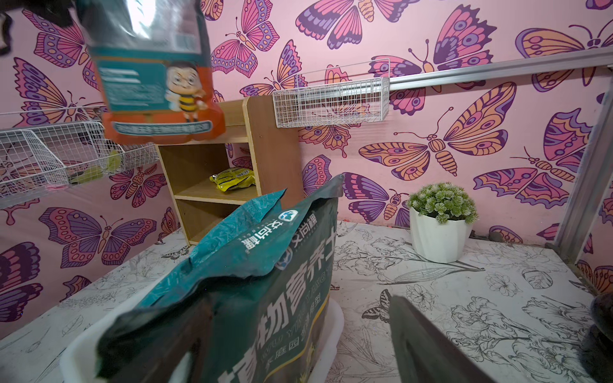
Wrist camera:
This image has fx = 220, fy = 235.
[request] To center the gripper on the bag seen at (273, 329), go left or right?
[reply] left
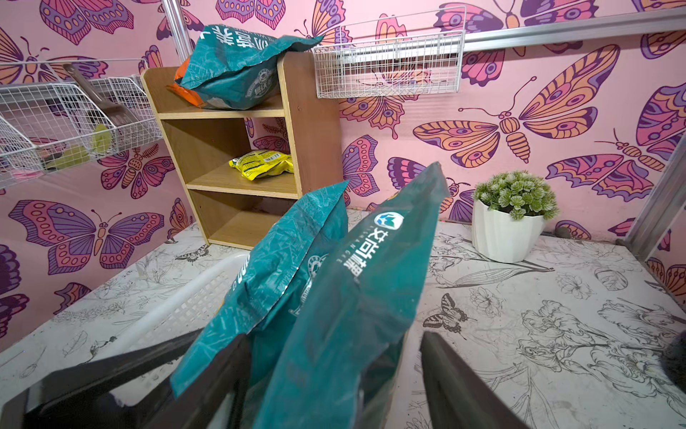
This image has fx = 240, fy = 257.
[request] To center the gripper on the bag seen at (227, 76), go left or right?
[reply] left
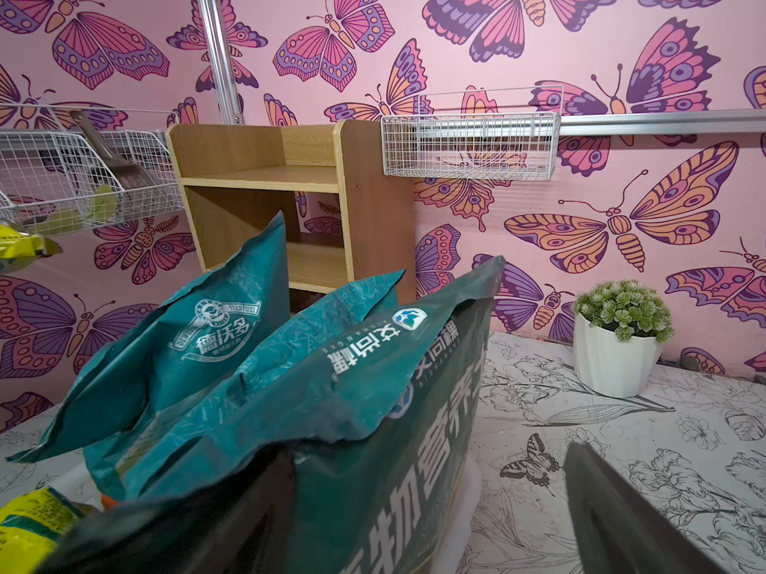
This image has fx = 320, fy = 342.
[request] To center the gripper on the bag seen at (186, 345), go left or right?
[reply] left
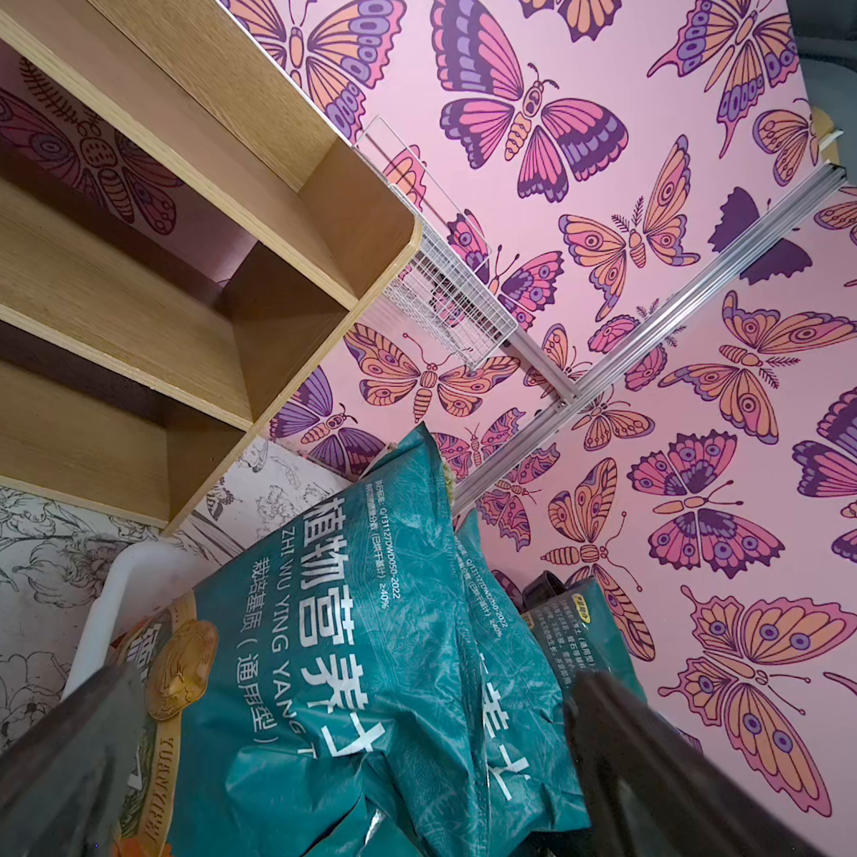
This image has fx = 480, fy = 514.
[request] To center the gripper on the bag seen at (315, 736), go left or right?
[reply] left
